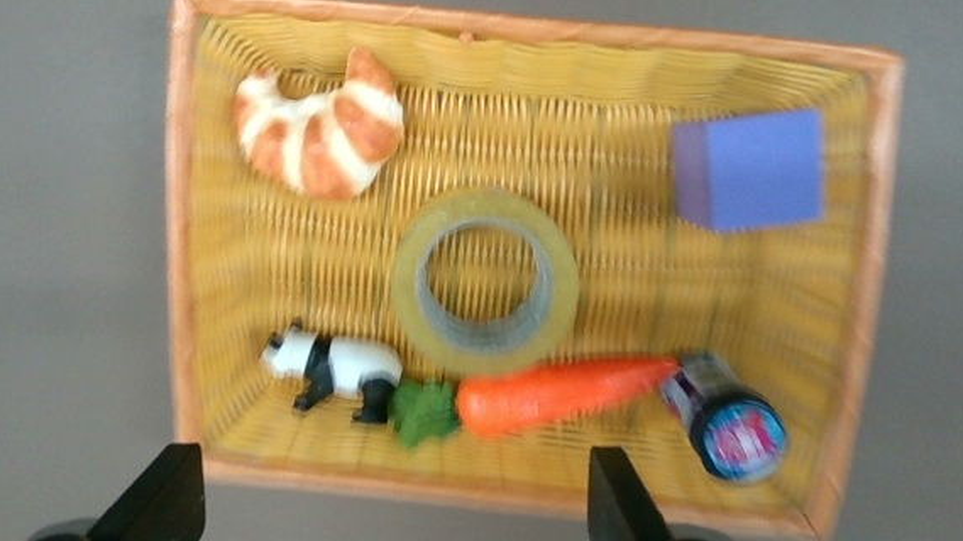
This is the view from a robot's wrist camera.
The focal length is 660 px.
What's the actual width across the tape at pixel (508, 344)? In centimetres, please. 11.0cm
